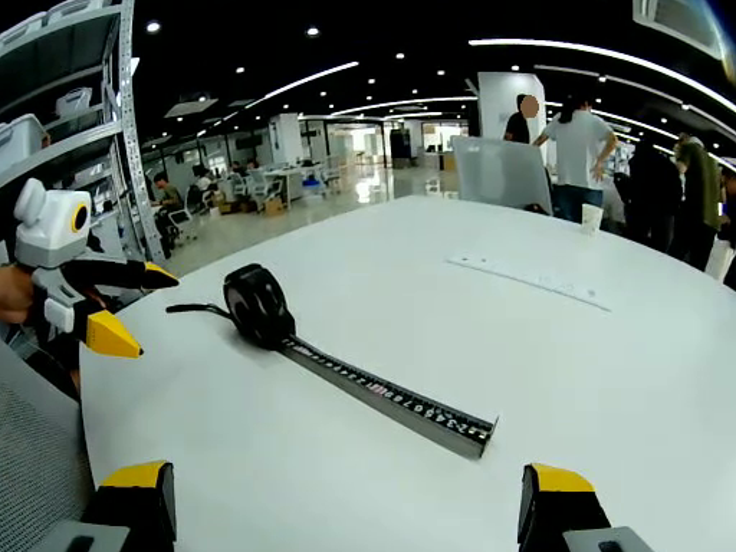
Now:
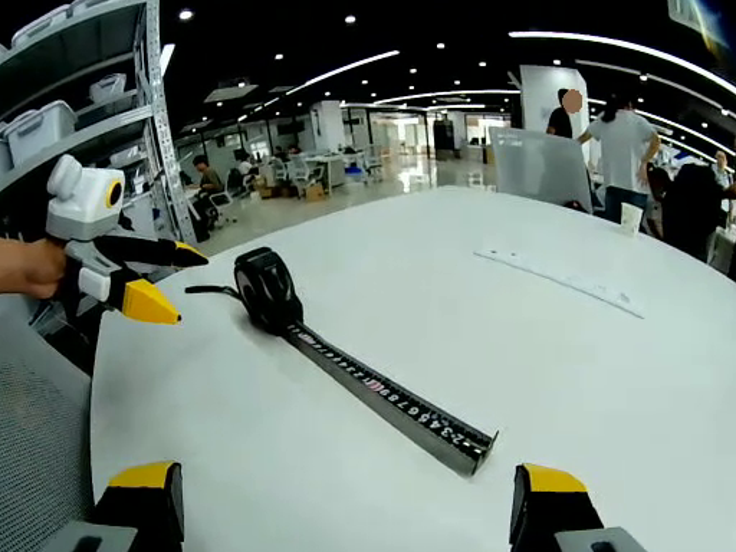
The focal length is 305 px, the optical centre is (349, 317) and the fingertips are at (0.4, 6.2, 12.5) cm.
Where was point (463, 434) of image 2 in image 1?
[467, 424]
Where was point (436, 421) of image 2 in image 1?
[440, 415]
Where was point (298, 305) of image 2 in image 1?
[290, 319]
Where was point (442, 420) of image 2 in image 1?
[445, 414]
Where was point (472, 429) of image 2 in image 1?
[474, 418]
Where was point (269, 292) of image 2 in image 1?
[264, 308]
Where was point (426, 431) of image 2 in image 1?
[432, 425]
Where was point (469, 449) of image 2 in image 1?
[474, 435]
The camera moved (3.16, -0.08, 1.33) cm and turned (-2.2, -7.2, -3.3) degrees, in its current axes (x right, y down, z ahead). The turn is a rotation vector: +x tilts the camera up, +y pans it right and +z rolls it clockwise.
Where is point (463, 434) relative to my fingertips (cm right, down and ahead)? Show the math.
Same point in image 1: (467, 424)
Lens distortion: significant, but it mostly cancels in the depth
Corrected for the turn = (467, 424) rotated by (2.2, 7.2, 3.3) degrees = (505, 425)
Parallax in x = 505 - 463 = 42 px
Pixels from centre = 505 - 349 = 156 px
Depth = (focal length * move right - pixels from centre * move ahead) / parallax = (305 * 3.16 - 156 * 1.33) / 42 = (963.8 - 207.48) / 42 = 756.32 / 42 = 18.0 cm
Right of the camera ~ 7.5 cm
Down from the camera ~ 7.7 cm
Offset = (right, down, depth) - fingertips = (7.5, 7.7, 18.0) - (0.4, 6.2, 12.5) = (7.1, 1.5, 5.5) cm
Is that point where the fingertips would close? no
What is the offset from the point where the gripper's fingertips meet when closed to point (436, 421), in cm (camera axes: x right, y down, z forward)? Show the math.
Same point in image 1: (440, 415)
Lens distortion: small
Corrected for the turn = (440, 415) rotated by (2.2, 7.2, 3.3) degrees = (476, 413)
Parallax in x = 476 - 436 = 40 px
Pixels from centre = 476 - 349 = 127 px
Depth = (focal length * move right - pixels from centre * move ahead) / parallax = (305 * 3.16 - 127 * 1.33) / 40 = (963.8 - 168.91) / 40 = 794.89 / 40 = 19.9 cm
Right of the camera ~ 6.1 cm
Down from the camera ~ 7.3 cm
Offset = (right, down, depth) - fingertips = (6.1, 7.3, 19.9) - (0.4, 6.2, 12.5) = (5.7, 1.1, 7.4) cm
Is that point where the fingertips would close? no
